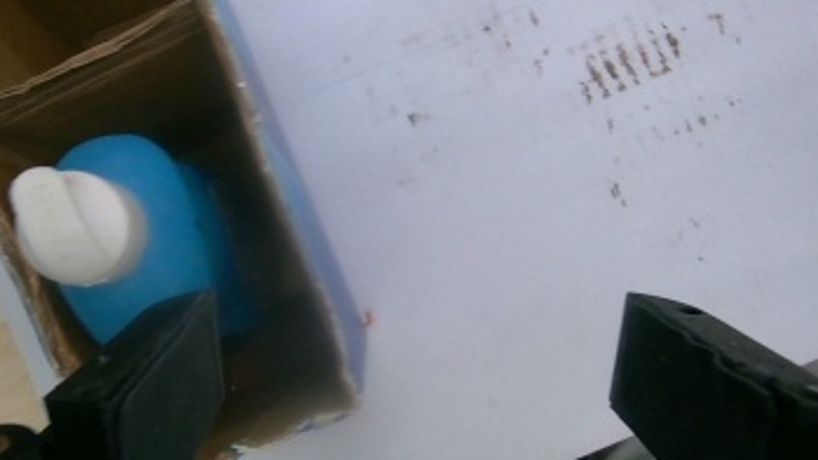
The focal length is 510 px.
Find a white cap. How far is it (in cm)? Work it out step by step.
Position in the image: (80, 217)
Endpoints: (68, 281), (84, 172)
Size in the image = sqrt((84 - 68)^2 + (281 - 172)^2) = 110 px
Actual size: about 3.1 cm
Distance = focal length * actual size / size in the image = 510 * 3.1 / 110 = 14.4 cm
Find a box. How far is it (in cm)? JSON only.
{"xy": [45, 76], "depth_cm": 16.8}
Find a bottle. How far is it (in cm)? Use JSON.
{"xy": [123, 233], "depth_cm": 14.4}
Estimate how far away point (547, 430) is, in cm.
34.9
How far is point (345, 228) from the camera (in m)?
0.338
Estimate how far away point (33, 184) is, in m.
0.133
